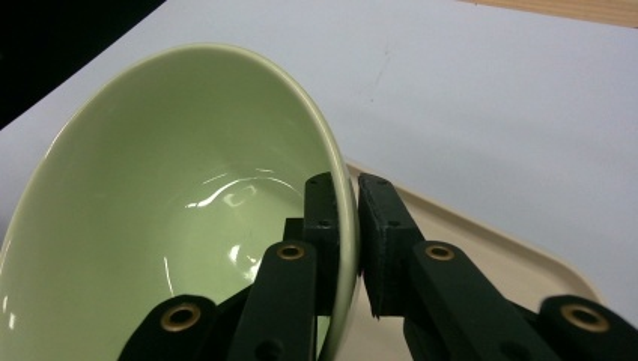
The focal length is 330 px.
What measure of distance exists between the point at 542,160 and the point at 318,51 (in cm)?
22.6

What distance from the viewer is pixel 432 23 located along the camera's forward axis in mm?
322

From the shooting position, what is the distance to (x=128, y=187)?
121 mm

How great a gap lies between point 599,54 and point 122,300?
360 mm

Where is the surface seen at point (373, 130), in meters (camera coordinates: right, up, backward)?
(0.046, 0.041, -0.269)

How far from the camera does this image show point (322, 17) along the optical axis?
368 millimetres

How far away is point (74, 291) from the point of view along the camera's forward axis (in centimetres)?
10.9

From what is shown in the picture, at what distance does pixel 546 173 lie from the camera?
0.22m

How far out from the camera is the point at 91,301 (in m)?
0.11

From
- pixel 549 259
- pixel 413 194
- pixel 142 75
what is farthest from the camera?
pixel 413 194

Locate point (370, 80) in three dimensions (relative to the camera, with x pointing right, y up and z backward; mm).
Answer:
(48, 92, -300)

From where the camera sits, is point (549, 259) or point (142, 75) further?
point (549, 259)

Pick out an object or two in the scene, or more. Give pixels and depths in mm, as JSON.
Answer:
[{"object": "bowl", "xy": [181, 218], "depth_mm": 139}]

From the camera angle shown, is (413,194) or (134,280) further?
(413,194)

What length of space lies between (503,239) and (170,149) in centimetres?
18.7

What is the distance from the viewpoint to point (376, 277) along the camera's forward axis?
74 mm

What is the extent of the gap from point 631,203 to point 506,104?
102 millimetres

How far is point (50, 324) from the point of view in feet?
0.33
